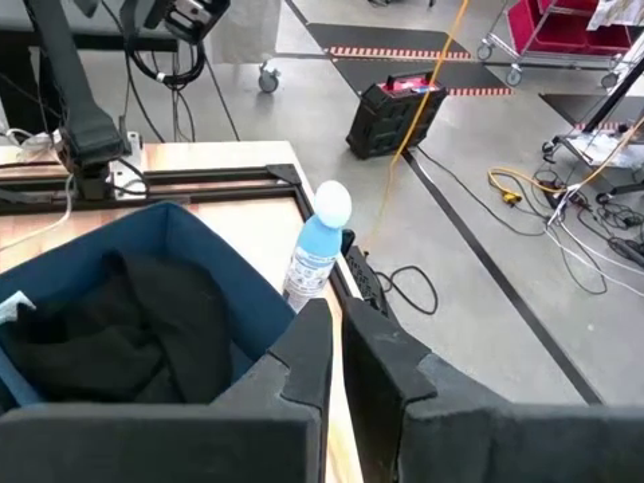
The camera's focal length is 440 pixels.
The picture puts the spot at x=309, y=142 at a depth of 7.9 ft.
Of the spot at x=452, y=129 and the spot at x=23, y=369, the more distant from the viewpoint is the spot at x=452, y=129.
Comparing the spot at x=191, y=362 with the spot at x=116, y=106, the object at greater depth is the spot at x=116, y=106.
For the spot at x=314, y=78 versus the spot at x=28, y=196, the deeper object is the spot at x=314, y=78.
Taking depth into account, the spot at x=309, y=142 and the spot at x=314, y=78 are 2.4 ft apart.
